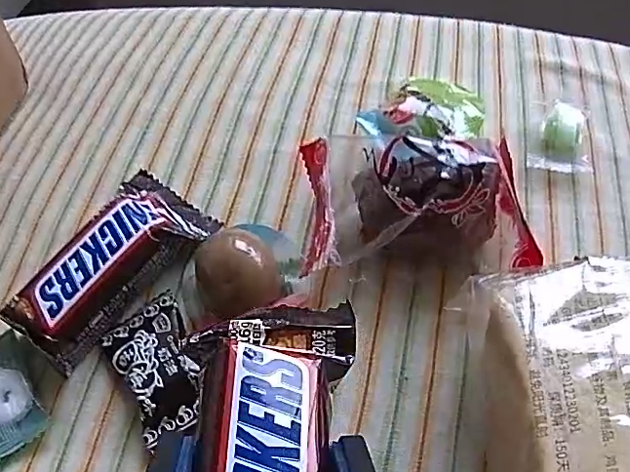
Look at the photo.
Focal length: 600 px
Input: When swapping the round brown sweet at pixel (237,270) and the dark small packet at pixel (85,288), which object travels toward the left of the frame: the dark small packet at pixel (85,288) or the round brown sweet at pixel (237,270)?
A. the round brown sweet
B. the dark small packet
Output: A.
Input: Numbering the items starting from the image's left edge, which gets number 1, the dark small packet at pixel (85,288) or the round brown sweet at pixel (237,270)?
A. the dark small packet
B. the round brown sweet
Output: A.
